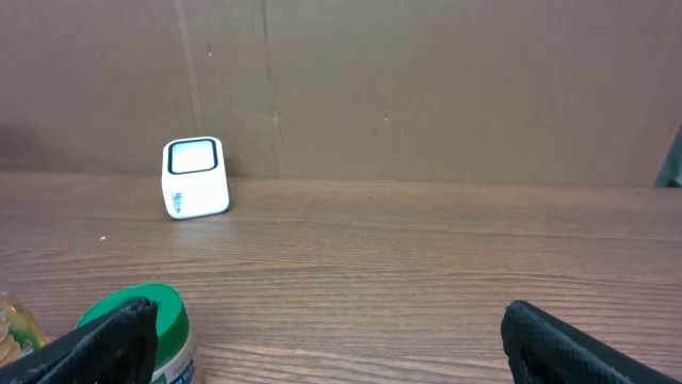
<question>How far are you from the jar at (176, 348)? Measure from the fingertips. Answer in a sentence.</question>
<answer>I'd put it at 18.4 centimeters.</answer>
